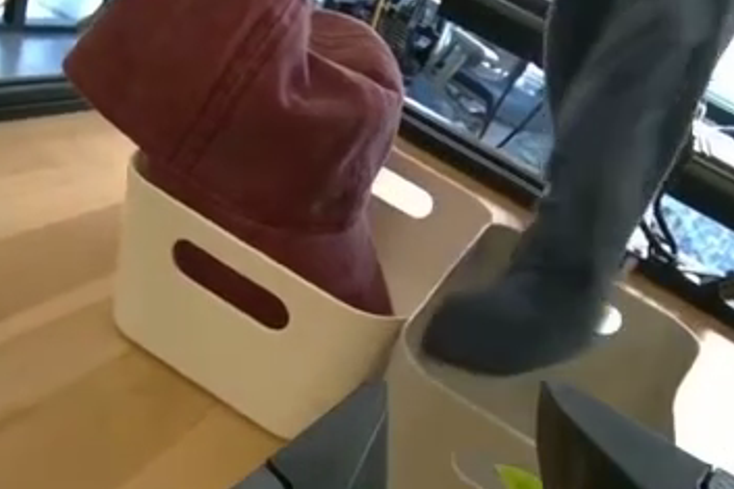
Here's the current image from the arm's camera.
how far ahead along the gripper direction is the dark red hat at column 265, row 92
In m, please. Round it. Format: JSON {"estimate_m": 0.19}
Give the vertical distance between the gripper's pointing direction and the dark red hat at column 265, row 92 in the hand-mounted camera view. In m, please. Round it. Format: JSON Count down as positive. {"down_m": -0.04}
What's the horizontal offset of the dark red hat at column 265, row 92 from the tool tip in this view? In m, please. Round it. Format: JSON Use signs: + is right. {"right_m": -0.06}
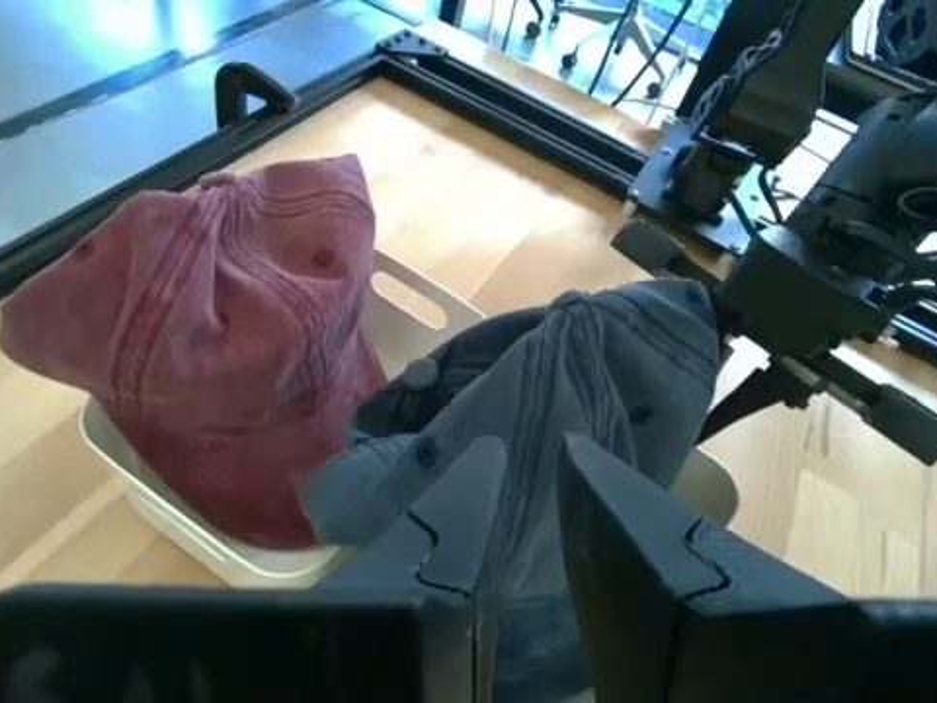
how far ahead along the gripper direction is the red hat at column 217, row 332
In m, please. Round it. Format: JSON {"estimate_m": 0.16}
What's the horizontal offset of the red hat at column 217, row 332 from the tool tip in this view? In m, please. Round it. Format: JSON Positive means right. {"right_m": -0.11}
